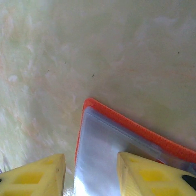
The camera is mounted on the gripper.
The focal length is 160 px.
The off-center distance of the pocket near (99,147) from the gripper centerline is 0.6 cm to the right.
The forward offset of the pocket near (99,147) from the gripper's fingertips along the gripper's axis is 1.5 cm.
